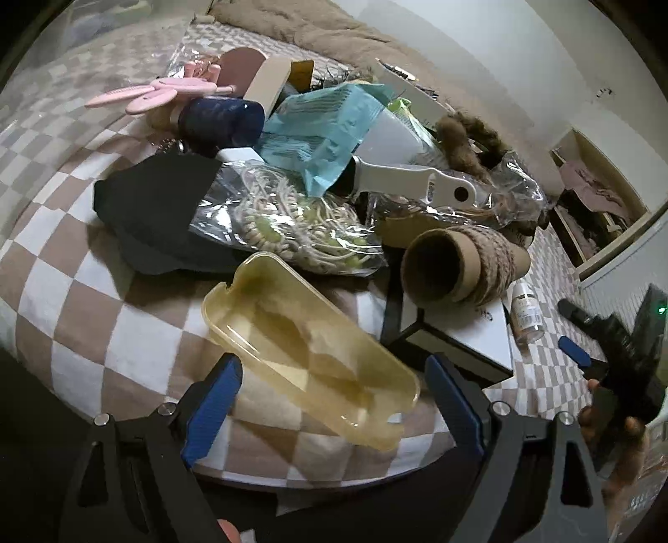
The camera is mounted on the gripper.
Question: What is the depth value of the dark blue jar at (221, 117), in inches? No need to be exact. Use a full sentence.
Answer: The dark blue jar at (221, 117) has a depth from the camera of 6 inches.

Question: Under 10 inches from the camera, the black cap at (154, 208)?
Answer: Yes.

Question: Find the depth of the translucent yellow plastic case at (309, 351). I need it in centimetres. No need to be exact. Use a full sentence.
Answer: From the viewpoint of this photo, the translucent yellow plastic case at (309, 351) is 14 centimetres away.

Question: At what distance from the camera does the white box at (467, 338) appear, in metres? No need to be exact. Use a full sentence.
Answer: From the lens, the white box at (467, 338) is about 0.14 metres away.

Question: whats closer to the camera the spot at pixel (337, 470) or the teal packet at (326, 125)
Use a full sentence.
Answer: In this photo, of the spot at pixel (337, 470) and the teal packet at (326, 125), the one closer to the camera is the spot at pixel (337, 470).

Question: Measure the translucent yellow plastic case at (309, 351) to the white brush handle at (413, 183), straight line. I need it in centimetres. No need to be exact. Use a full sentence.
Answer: The direct distance between the translucent yellow plastic case at (309, 351) and the white brush handle at (413, 183) works out to 13 centimetres.

